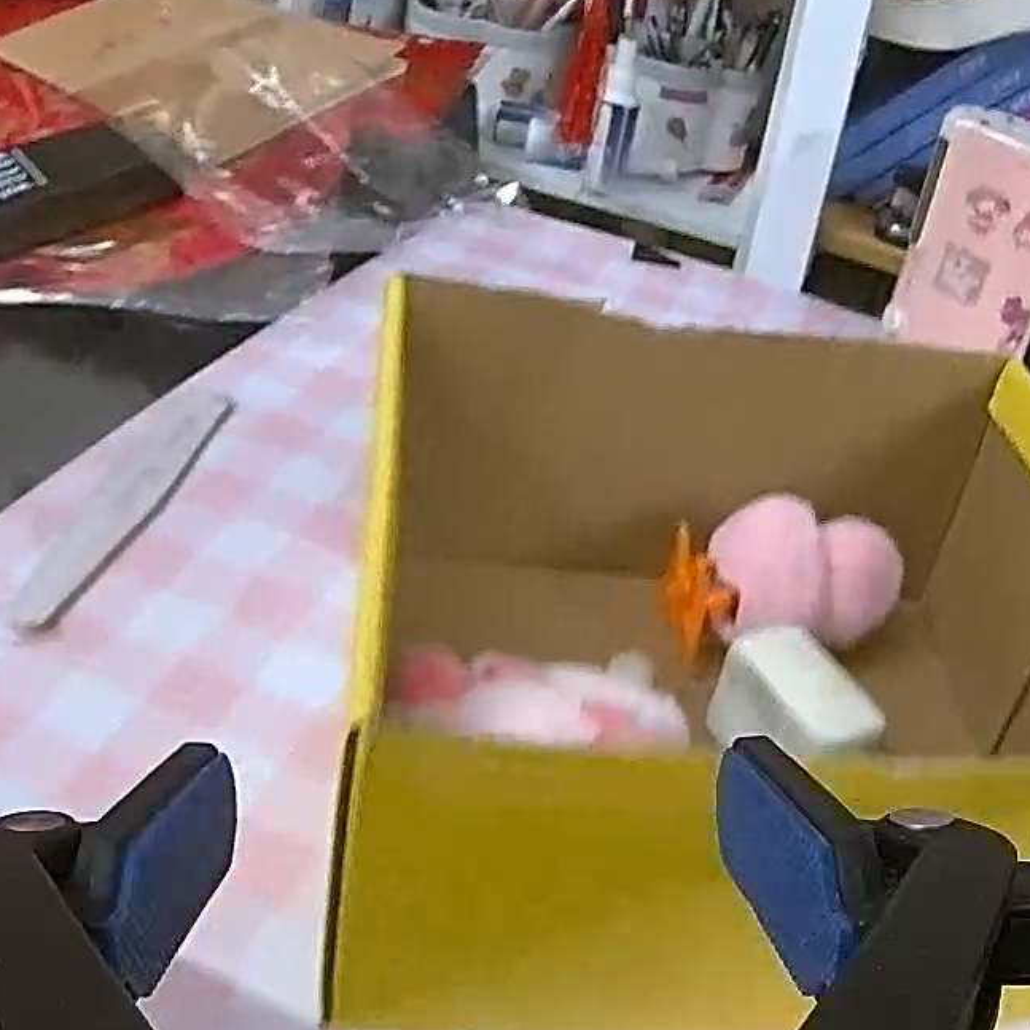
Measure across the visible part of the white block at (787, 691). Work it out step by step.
True size ≈ 5.4 cm
Edge pixels: (714, 681), (874, 703)
Apparent size = √((874 − 714)² + (703 − 681)²) = 162 px
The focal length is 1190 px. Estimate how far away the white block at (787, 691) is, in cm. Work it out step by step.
Depth = focal length × true size / apparent size = 1190 × 5.4 / 162 = 39.7 cm
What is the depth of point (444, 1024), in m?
0.289
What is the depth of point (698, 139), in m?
0.899
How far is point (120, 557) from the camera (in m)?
0.440
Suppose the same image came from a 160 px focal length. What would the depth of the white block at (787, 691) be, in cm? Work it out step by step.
Depth = focal length × true size / apparent size = 160 × 5.4 / 162 = 5.3 cm
